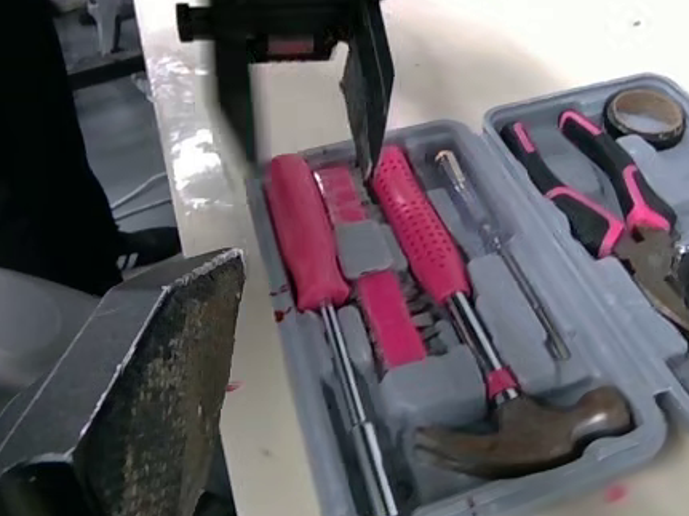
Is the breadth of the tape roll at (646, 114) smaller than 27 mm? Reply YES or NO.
NO
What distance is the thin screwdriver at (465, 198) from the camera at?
Approximately 30.2 cm.
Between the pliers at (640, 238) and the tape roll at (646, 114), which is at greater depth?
The more distant is the tape roll.
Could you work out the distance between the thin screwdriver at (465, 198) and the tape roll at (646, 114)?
That's roughly 12.0 cm.
